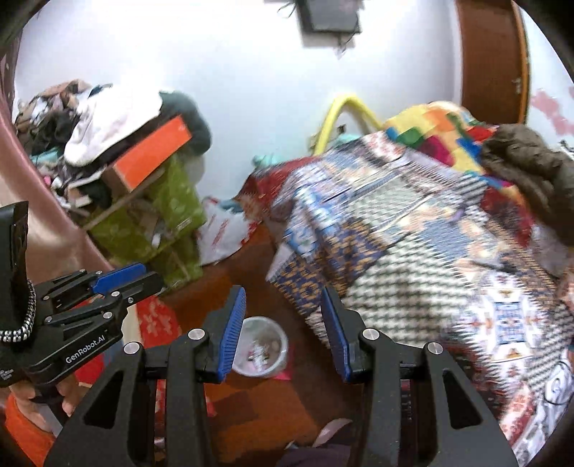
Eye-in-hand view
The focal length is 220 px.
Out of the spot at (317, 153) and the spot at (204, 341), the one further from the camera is the spot at (317, 153).
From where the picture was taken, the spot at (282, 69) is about 964mm away.
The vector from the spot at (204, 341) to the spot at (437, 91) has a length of 2763mm.
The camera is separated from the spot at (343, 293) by 421mm.
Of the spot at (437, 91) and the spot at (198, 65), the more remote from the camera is the spot at (437, 91).
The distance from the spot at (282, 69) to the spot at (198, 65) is 462mm.
